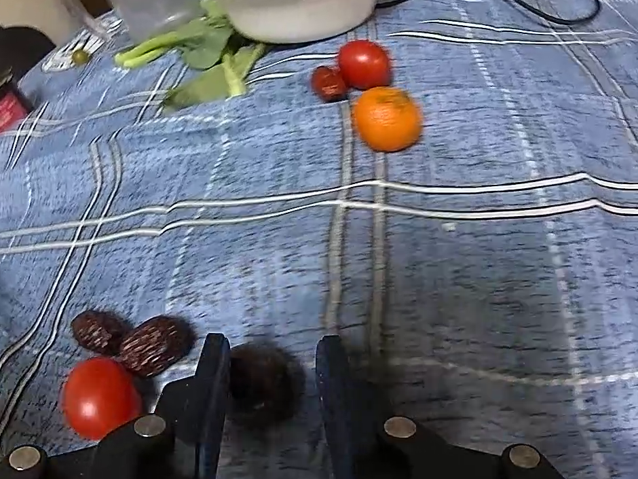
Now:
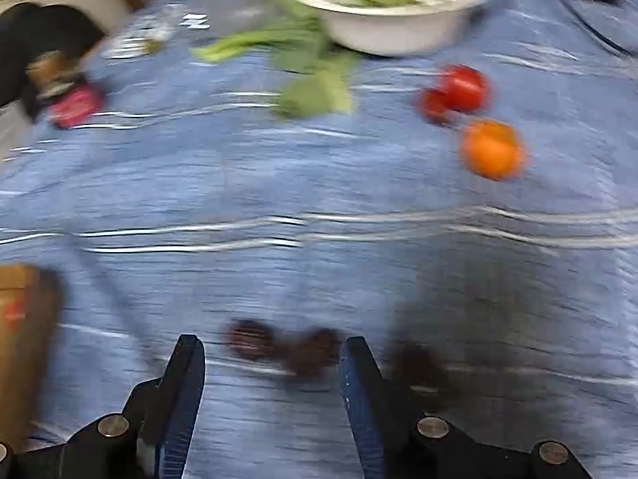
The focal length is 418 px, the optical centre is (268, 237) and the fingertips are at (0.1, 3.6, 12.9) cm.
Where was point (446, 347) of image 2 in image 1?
[307, 337]
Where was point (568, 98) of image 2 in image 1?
[487, 67]
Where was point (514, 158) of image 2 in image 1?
[405, 126]
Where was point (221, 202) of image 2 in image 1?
[103, 197]
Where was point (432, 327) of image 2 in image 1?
[291, 314]
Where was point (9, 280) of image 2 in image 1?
out of view
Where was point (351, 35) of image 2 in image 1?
[246, 23]
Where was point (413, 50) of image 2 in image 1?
[313, 33]
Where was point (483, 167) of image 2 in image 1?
[367, 138]
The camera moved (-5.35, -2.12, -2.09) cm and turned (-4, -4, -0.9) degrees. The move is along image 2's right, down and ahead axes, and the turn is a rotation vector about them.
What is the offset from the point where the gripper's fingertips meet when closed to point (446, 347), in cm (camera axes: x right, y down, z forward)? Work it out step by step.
Match in image 1: (307, 337)
Lens distortion: too large to triangulate
Depth by eye ≈ 16.5 cm
Right of the camera ≈ 7.7 cm
Down from the camera ≈ 4.8 cm
From the fingertips = (right, down, depth) - fingertips = (7.7, 4.8, 16.5) - (0.1, 3.6, 12.9) = (7.6, 1.2, 3.6) cm
Between the fingers? no
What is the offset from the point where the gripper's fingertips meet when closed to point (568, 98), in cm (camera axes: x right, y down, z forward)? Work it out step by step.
Match in image 1: (487, 67)
Lens distortion: too large to triangulate
Depth by eye ≈ 21.5 cm
Right of the camera ≈ 20.1 cm
Down from the camera ≈ -9.3 cm
From the fingertips = (right, down, depth) - fingertips = (20.1, -9.3, 21.5) - (0.1, 3.6, 12.9) = (20.0, -12.9, 8.6) cm
Between the fingers? no
